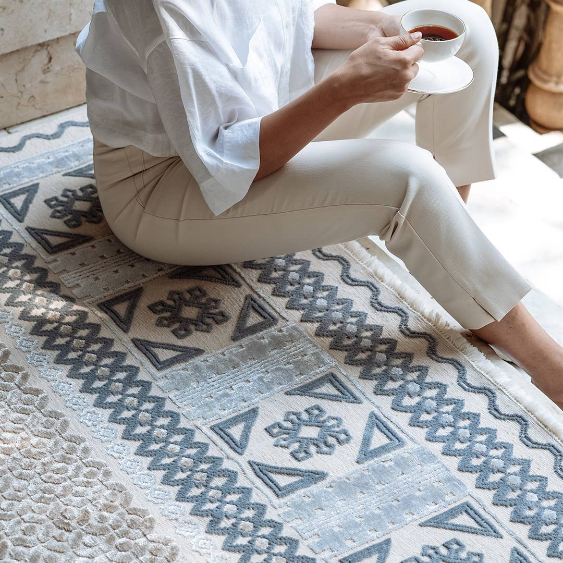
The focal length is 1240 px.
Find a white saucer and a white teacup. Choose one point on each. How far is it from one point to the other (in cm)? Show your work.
White saucer: at (442, 77), depth ≈ 231.6 cm
White teacup: at (435, 20), depth ≈ 230.6 cm
Offset in the image plane ≈ 10.6 cm
Depth offset = 231.6 - 230.6 = 1.0 cm
Total distance = √(offset in the image plane² + depth offset²) = √(10.6² + 1.0²) = 10.6 cm
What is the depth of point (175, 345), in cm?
245.8
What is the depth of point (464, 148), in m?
2.63
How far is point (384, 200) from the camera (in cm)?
232.6
